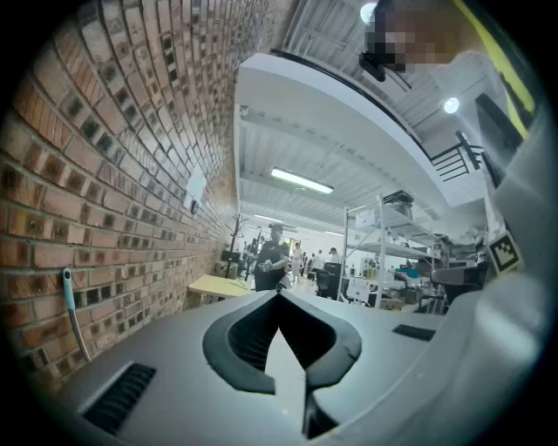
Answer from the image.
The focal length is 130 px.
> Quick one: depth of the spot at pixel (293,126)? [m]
1.570 m.
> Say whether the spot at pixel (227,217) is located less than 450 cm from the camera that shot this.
Yep.
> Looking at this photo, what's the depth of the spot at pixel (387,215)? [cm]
123.7 cm.
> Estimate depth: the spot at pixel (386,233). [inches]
47.2 in.
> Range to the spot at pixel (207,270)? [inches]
63.9 in.
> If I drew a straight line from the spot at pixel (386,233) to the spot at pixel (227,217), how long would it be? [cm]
254.5 cm.
